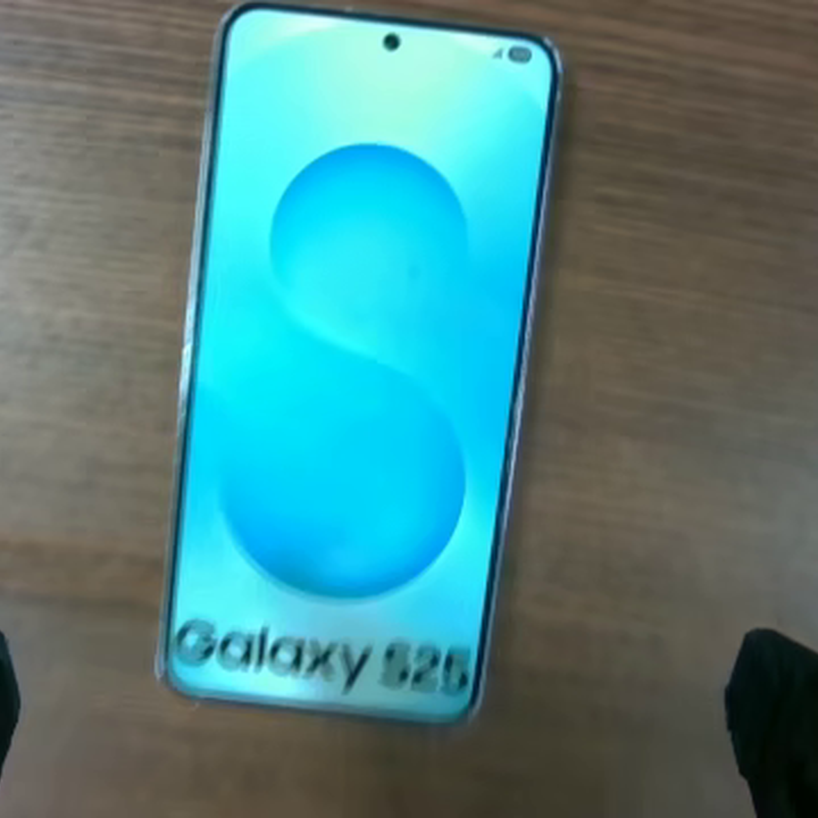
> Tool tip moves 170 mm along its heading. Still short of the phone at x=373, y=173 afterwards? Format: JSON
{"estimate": false}
